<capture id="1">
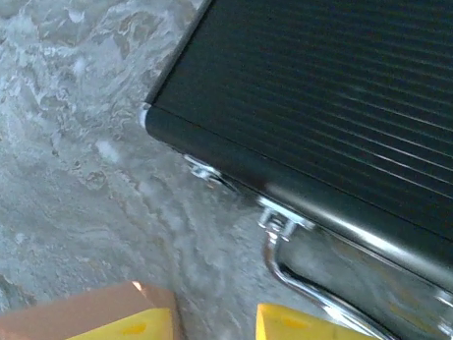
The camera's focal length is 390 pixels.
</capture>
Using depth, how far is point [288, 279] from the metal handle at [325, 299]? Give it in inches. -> 0.9
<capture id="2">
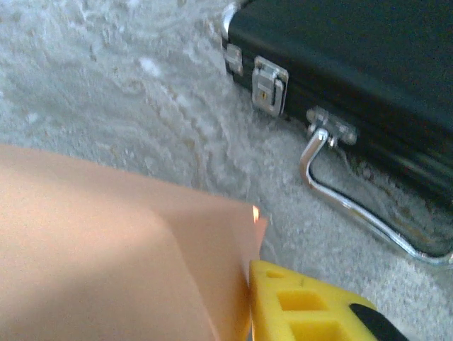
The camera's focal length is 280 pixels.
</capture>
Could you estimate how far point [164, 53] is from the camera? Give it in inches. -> 10.5
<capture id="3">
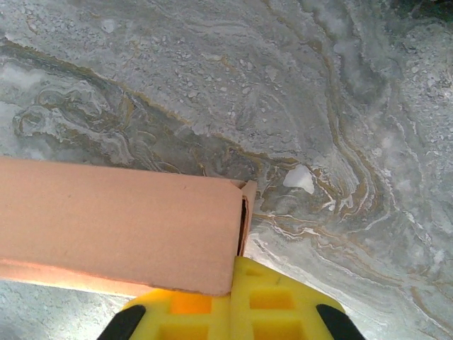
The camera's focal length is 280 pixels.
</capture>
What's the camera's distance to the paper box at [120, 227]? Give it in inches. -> 3.5
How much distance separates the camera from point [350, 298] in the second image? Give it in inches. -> 2.6
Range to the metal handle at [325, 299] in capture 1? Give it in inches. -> 7.9
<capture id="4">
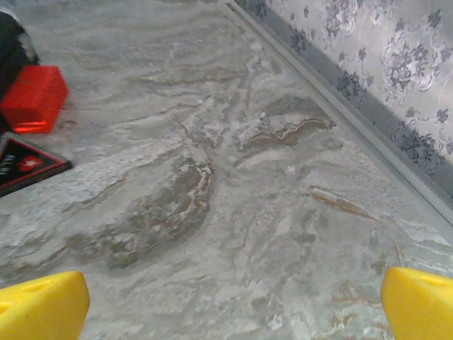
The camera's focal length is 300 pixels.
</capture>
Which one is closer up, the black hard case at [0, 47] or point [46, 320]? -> point [46, 320]
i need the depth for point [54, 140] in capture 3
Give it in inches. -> 8.4
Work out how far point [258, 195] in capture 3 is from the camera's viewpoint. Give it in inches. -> 7.7
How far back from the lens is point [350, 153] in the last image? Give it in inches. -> 10.3
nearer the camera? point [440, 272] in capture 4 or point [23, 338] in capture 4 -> point [23, 338] in capture 4
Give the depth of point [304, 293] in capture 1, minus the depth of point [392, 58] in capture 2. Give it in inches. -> 2.3
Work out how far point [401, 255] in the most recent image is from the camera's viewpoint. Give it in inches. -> 8.0
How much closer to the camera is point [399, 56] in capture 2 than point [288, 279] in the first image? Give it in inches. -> 2.5
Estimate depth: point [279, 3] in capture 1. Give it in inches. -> 8.2
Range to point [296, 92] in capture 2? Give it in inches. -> 7.0
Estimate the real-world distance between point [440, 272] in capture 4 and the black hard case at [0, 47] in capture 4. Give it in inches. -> 14.7
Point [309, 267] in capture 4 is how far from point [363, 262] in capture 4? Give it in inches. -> 1.5
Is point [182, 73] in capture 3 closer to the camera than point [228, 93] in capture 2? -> yes
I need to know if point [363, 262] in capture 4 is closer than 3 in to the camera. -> no
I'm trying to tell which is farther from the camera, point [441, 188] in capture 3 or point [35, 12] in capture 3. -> point [35, 12] in capture 3
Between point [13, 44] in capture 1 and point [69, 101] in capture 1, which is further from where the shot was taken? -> point [13, 44] in capture 1
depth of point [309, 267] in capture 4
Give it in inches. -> 7.7
